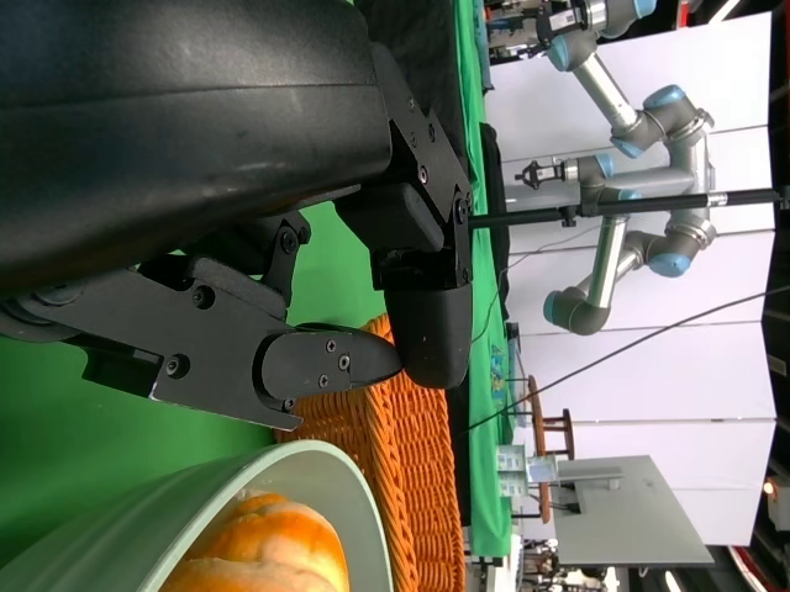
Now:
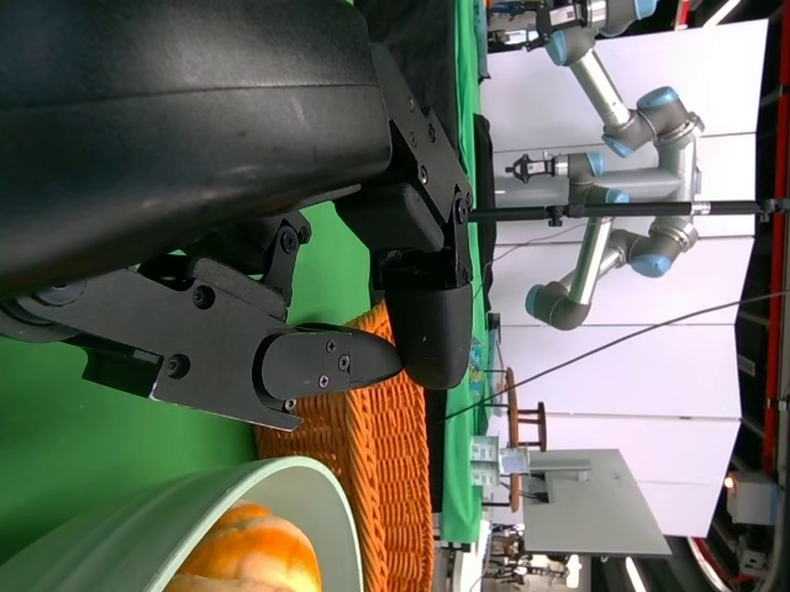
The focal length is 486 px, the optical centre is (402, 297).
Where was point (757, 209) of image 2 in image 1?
[776, 196]
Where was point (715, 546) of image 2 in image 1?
[759, 556]
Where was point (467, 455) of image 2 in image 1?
[493, 465]
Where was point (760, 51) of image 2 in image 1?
[766, 46]
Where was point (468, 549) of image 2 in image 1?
[500, 563]
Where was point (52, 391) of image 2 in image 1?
[69, 388]
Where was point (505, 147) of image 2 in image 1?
[514, 156]
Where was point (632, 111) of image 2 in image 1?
[639, 111]
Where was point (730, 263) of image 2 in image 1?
[751, 259]
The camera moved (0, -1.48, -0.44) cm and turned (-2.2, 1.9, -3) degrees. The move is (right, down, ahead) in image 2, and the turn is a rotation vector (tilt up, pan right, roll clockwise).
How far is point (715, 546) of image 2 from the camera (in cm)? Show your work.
Same point in image 1: (759, 556)
Lens distortion: small
Without the rotation = (759, 556) rotated by (2.2, -1.9, 3) degrees = (715, 544)
Disparity in y = 544 − 546 = -2 px, too small to triangulate
Estimated depth ≈ 493.4 cm
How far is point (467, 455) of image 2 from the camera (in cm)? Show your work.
Same point in image 1: (493, 465)
Lens distortion: small
Without the rotation = (493, 465) rotated by (2.2, -1.9, 3) degrees = (467, 448)
Disparity in y = 448 − 455 = -7 px, too small to triangulate
Estimated depth ≈ 98.4 cm
